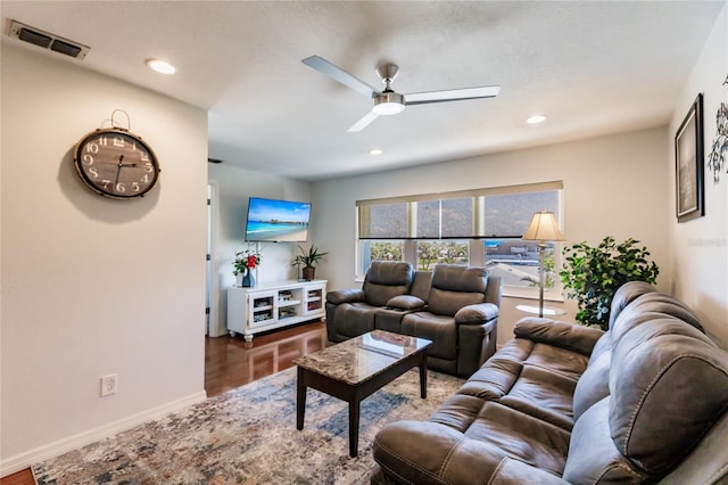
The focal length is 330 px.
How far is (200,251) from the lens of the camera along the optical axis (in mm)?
2645

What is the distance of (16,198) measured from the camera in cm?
185

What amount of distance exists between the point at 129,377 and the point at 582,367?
3.00 m

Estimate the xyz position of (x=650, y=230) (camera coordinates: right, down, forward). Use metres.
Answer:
(2.73, -0.11, 3.17)

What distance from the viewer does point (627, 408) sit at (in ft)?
2.77

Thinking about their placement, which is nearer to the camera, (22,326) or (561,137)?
(22,326)

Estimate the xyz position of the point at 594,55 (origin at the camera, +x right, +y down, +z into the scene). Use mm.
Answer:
(1324, -1075, 1905)

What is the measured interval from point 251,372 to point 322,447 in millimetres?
1441

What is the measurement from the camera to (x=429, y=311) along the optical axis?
12.4ft

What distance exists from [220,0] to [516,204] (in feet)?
11.5

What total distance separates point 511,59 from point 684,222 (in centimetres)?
171

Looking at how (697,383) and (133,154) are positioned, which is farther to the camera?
(133,154)

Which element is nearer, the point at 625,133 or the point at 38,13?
the point at 38,13

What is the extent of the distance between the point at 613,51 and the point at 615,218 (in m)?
2.03

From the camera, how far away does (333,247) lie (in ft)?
18.4

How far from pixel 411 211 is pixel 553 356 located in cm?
290

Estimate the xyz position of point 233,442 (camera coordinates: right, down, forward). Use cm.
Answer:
(-81, 125, 207)

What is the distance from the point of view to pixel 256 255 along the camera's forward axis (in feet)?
15.9

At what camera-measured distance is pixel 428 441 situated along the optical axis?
1043mm

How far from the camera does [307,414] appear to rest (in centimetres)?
239

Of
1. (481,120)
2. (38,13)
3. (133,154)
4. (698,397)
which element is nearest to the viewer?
(698,397)

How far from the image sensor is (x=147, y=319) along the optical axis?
2346 mm

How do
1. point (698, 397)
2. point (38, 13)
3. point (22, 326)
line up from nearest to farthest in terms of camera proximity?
1. point (698, 397)
2. point (38, 13)
3. point (22, 326)
